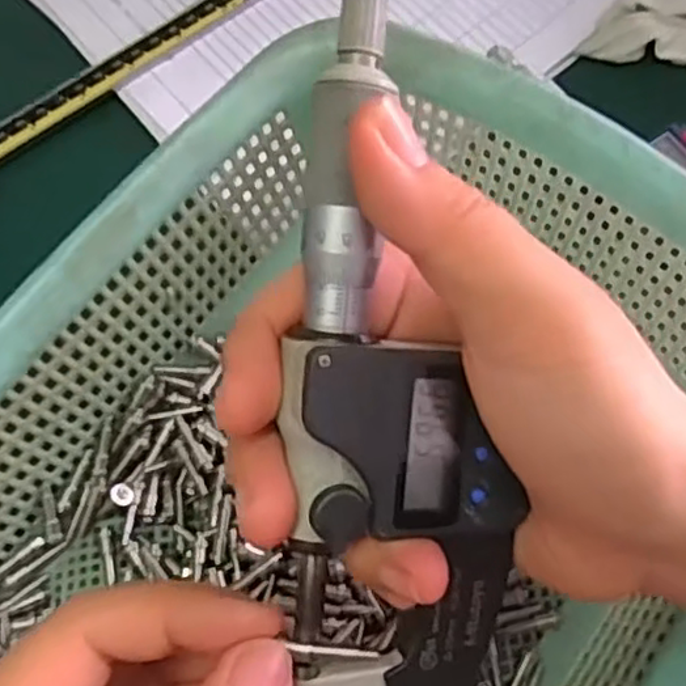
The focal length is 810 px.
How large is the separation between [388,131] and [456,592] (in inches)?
4.24

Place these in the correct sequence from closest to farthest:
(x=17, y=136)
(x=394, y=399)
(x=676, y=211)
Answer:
(x=394, y=399)
(x=676, y=211)
(x=17, y=136)

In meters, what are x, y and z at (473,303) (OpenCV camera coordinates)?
(0.026, -0.008, 0.156)

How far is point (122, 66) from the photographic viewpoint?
1.277 feet

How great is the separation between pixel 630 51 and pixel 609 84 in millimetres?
16

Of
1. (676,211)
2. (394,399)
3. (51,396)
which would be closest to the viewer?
(394,399)

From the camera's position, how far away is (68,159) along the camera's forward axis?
0.39 meters

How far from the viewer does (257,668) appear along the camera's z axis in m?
0.17

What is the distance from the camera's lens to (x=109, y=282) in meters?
0.27

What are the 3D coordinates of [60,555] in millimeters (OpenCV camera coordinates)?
(-101, 78, 306)

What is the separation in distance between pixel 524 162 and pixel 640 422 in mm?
150

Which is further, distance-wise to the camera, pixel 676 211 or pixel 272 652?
pixel 676 211

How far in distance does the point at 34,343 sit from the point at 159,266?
47mm

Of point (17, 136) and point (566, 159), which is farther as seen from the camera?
point (17, 136)

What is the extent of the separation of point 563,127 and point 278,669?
184 mm

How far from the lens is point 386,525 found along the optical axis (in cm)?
17.1

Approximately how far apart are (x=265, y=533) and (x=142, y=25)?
30.4cm

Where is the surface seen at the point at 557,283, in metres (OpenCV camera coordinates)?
(0.041, -0.011, 0.152)

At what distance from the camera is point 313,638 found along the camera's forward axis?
0.597ft

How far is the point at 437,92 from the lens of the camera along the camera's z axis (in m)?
0.27

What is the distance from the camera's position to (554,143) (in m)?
0.26

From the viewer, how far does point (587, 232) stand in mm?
281

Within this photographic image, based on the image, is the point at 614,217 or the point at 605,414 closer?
the point at 605,414
